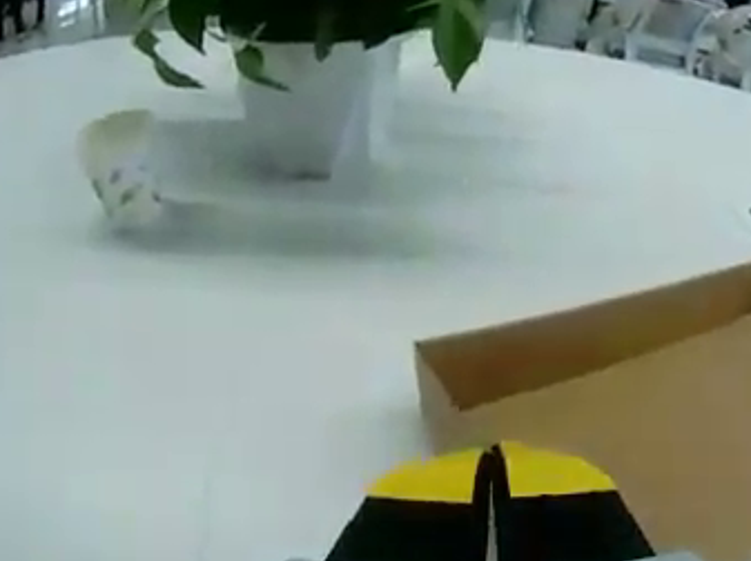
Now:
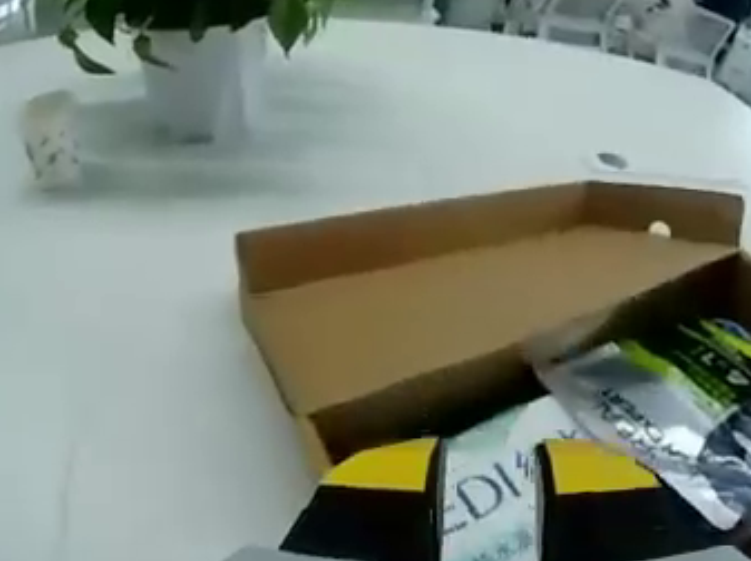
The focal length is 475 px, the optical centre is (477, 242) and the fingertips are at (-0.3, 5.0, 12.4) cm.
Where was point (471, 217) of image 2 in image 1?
[675, 308]
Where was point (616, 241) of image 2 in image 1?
out of view
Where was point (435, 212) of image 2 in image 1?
[644, 306]
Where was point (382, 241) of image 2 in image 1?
[587, 343]
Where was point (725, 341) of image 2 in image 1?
out of view
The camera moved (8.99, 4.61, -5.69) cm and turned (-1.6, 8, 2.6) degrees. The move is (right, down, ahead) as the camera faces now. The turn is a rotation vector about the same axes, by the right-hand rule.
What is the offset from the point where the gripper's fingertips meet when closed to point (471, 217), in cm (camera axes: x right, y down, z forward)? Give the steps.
Match in image 1: (675, 308)
Lens distortion: too large to triangulate
Estimated depth ≈ 35.0 cm
Right of the camera = (x - centre x) · depth / focal length = (471 - 477) · 35.0 / 475 = -0.4 cm
Down from the camera = (y - centre y) · depth / focal length = (217 - 242) · 35.0 / 475 = -1.8 cm
From the fingertips = (right, down, depth) - fingertips = (-0.4, -1.8, 35.0) - (-0.3, 5.0, 12.4) = (-0.1, -6.8, 22.6) cm
Is that point where the fingertips would close? no
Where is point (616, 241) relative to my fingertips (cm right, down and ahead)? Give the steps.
Match in image 1: out of view, so can't triangulate
Estimated depth ≈ 35.0 cm
Right of the camera ≈ 10.5 cm
Down from the camera ≈ -0.1 cm
From the fingertips = (right, down, depth) - fingertips = (10.5, -0.1, 35.0) - (-0.3, 5.0, 12.4) = (10.8, -5.1, 22.6) cm
Is that point where the fingertips would close? no
